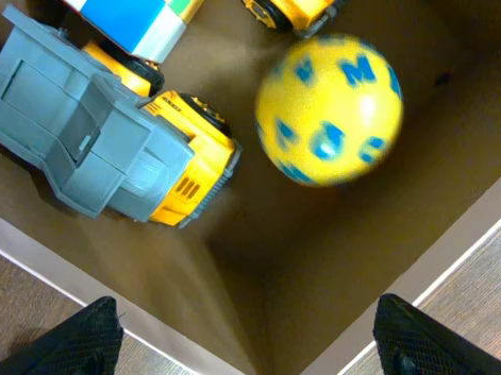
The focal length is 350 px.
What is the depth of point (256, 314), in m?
0.178
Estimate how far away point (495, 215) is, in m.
0.108
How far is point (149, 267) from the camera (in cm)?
14.4
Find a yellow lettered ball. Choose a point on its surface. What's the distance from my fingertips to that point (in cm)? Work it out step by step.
Where the fingertips would meet: at (247, 313), depth: about 9.5 cm
Yellow lettered ball: at (329, 107), depth: about 13.4 cm
Forward = object depth - fingertip depth = 13.4 - 9.5 = 3.9 cm
Right of the fingertips: about 3.1 cm
Down from the fingertips: about -6.6 cm
Total distance = sqrt(forward^2 + right^2 + down^2) = sqrt(3.9^2 + 3.1^2 + (-6.6)^2) = 8.3 cm
